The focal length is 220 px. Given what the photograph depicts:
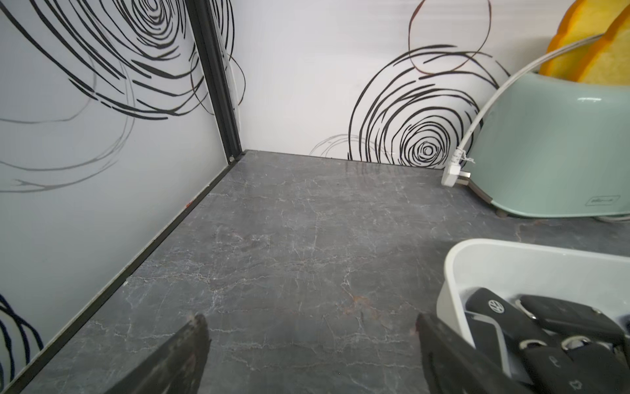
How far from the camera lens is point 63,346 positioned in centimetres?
20.8

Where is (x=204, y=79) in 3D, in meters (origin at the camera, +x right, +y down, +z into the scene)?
(-0.219, -0.229, 0.449)

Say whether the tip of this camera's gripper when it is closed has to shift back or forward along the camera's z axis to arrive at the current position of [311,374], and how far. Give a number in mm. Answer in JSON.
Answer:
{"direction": "forward", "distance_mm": 89}

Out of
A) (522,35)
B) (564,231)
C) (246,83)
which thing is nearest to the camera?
(564,231)

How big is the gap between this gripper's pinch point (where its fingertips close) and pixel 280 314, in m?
0.144

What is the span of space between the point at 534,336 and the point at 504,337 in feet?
0.075

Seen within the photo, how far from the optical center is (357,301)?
0.757ft

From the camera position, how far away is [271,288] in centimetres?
24.4

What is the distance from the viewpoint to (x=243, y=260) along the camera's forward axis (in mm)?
274

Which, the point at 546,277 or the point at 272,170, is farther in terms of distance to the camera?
the point at 272,170

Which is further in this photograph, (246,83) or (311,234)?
(246,83)

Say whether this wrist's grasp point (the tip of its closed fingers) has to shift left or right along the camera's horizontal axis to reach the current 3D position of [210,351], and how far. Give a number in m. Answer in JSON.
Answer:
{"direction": "left", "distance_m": 0.092}

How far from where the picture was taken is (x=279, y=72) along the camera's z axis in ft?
1.454

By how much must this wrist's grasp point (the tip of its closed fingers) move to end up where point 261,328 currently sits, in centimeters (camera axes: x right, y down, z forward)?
(-5.0, 6.6, 11.8)

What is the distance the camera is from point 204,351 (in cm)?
9.2

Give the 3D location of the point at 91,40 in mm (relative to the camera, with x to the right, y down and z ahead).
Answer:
(-265, -178, 263)

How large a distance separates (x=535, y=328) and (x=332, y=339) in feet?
0.583

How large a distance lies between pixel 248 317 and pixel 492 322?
0.730 ft

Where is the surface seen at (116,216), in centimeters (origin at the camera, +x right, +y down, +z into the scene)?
(-26.9, 2.3, 30.2)

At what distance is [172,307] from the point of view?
23.0 centimetres

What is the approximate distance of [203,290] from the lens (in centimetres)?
24.4

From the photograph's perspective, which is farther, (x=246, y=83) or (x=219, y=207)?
(x=246, y=83)

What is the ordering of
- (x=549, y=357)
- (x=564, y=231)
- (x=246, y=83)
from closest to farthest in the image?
(x=549, y=357) < (x=564, y=231) < (x=246, y=83)

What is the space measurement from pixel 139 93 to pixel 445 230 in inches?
18.77

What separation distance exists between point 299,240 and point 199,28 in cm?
40.8

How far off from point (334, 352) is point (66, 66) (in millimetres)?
399

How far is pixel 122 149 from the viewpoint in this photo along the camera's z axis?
12.14 inches
